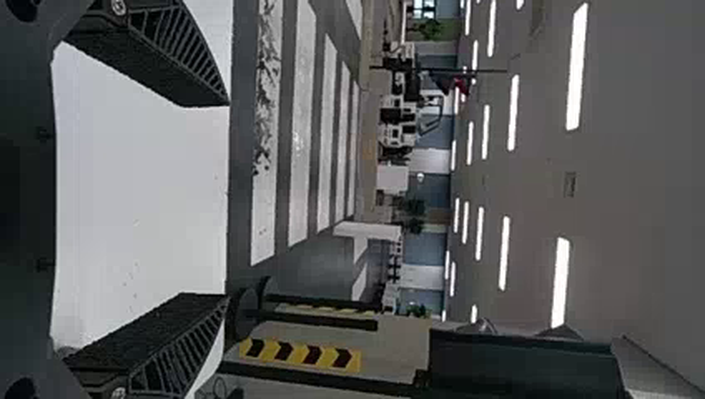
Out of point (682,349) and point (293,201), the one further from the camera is point (293,201).
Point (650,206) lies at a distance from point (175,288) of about 3.01 m.
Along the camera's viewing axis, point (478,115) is 9.62 m out.
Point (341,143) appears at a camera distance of 5.19 m.
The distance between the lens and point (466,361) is 1.46 m.
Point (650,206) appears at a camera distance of 2.47 m.
